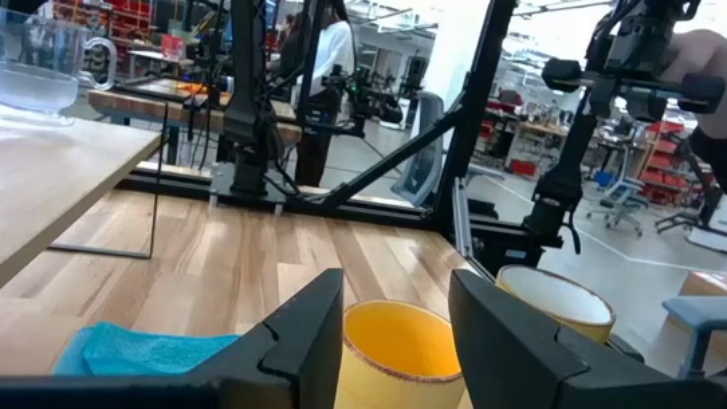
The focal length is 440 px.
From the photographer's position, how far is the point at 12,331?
348mm

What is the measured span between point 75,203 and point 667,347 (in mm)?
2821

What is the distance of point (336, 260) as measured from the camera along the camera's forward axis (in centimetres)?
61.9

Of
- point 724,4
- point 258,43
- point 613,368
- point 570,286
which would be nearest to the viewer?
point 613,368

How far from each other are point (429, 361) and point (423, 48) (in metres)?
4.415

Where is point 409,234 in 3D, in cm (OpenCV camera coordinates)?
(8.5, 5.5, 80.2)

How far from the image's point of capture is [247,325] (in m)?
0.428

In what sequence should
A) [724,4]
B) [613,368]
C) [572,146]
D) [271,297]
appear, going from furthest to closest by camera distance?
[724,4]
[572,146]
[271,297]
[613,368]

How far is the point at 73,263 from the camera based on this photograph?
46.3 cm

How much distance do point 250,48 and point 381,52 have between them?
3.950 metres

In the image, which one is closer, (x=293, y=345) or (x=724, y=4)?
(x=293, y=345)

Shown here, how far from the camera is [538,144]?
458.0 centimetres

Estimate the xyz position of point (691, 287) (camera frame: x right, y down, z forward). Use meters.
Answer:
(1.733, 0.439, 2.257)

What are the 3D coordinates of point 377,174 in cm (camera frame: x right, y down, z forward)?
(2.6, -5.4, 79.7)

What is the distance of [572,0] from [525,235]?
4.165 m

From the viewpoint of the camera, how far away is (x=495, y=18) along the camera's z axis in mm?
743

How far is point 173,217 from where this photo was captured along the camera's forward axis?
25.27 inches

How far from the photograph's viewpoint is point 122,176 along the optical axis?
1.139ft

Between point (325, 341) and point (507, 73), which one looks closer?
point (325, 341)

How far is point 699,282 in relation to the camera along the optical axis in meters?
2.227

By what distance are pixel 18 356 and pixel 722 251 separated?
5.865 meters

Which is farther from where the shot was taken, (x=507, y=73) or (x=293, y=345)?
(x=507, y=73)

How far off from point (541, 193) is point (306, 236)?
19.27 inches
